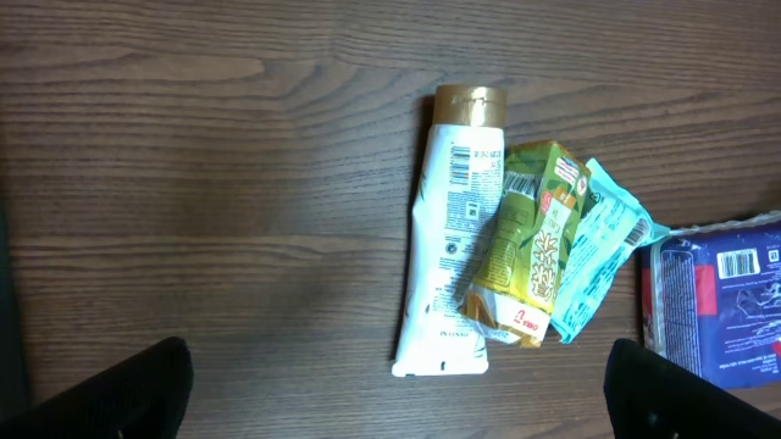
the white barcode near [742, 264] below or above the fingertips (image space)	Above
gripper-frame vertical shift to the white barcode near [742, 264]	Down by 0.084 m
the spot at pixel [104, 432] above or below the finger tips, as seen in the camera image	Below
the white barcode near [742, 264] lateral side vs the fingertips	Right
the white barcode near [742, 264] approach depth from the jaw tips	0.176 m
